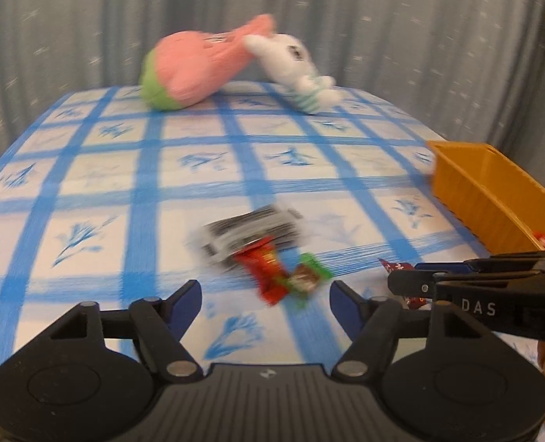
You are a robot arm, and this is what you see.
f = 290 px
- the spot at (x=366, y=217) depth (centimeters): 29
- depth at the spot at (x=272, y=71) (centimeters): 42
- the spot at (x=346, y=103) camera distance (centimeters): 59
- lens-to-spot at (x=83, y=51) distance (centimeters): 48
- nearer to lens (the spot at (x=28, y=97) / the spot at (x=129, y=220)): spot at (x=129, y=220)
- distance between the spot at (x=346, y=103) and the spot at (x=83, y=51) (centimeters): 62
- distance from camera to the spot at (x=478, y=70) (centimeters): 81
